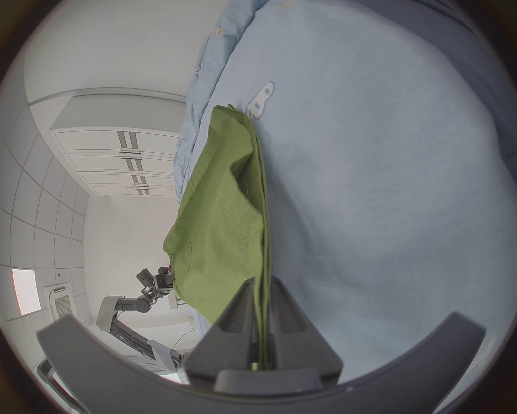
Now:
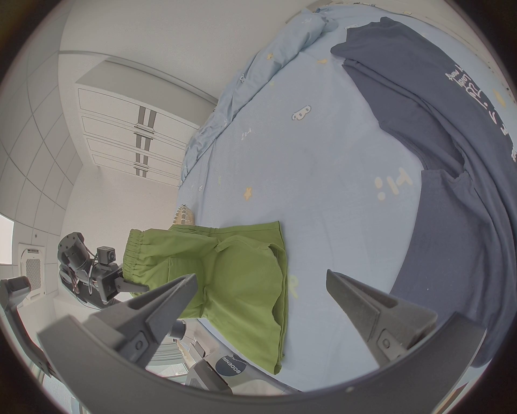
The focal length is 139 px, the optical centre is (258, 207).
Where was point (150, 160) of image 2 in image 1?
[147, 179]
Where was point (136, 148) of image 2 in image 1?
[130, 171]
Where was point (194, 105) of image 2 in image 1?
[174, 112]
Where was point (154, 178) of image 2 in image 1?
[157, 194]
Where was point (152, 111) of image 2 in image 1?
[131, 133]
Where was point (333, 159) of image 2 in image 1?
[338, 260]
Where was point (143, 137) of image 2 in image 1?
[132, 160]
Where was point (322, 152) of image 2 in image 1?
[308, 222]
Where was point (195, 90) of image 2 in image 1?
[171, 96]
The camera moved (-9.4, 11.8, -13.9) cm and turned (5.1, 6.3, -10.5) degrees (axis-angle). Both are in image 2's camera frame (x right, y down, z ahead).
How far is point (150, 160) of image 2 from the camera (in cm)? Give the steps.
Match in image 1: (147, 179)
Lens distortion: too large to triangulate
Estimated depth ≈ 162.9 cm
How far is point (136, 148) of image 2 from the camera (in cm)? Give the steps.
Match in image 1: (130, 171)
Lens distortion: too large to triangulate
Estimated depth ≈ 136.6 cm
